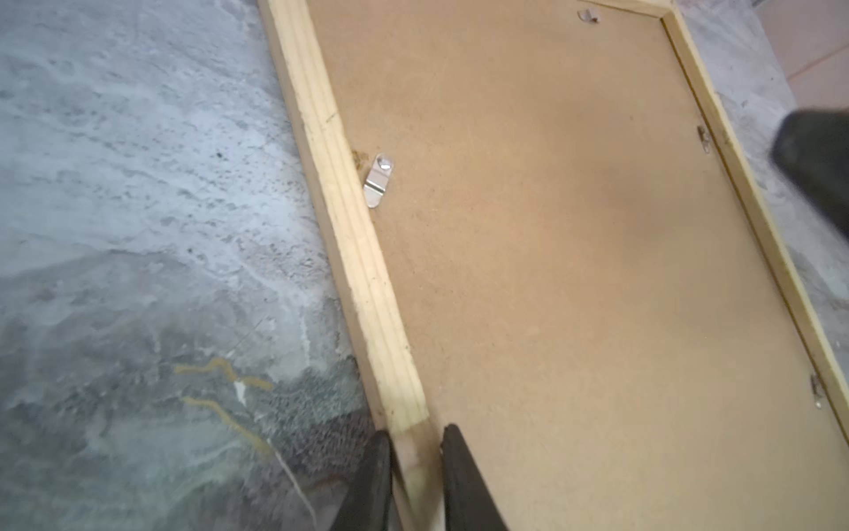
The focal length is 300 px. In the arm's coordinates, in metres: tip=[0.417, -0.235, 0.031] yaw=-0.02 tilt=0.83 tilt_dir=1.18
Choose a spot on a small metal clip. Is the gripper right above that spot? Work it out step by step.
Small metal clip: at (381, 168)
Going straight down, the gripper lands at: (413, 446)
Gap right in the picture ≈ -0.012 m
Gap up in the picture ≈ 0.095 m
Picture right, in the arm's axes = (cos(yaw), sin(yaw)) = (cos(-0.02), sin(-0.02)) = (1.000, -0.020)
Picture up, in the arm's axes = (-sin(yaw), cos(yaw)) = (0.020, 1.000)
Move = gap right × picture right + gap up × picture up = -0.012 × (1.000, -0.020) + 0.095 × (0.020, 1.000) = (-0.010, 0.095) m
Target = tip + move = (0.417, -0.235) + (-0.010, 0.095) = (0.407, -0.140) m
Distance to move = √((-0.010)² + 0.095²) = 0.096 m
Lined up (within 0.02 m)? 0.096 ≥ 0.02, so no
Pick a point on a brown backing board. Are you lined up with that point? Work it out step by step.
Brown backing board: at (611, 358)
Going straight down, the gripper lands at: (413, 446)
Gap right in the picture ≈ 0.105 m
Gap up in the picture ≈ 0.026 m
Picture right, in the arm's axes = (cos(yaw), sin(yaw)) = (cos(-0.02), sin(-0.02)) = (1.000, -0.020)
Picture up, in the arm's axes = (-sin(yaw), cos(yaw)) = (0.020, 1.000)
Move = gap right × picture right + gap up × picture up = 0.105 × (1.000, -0.020) + 0.026 × (0.020, 1.000) = (0.106, 0.024) m
Target = tip + move = (0.417, -0.235) + (0.106, 0.024) = (0.523, -0.211) m
Distance to move = √(0.106² + 0.024²) = 0.109 m
Lined up (within 0.02 m)? 0.109 ≥ 0.02, so no
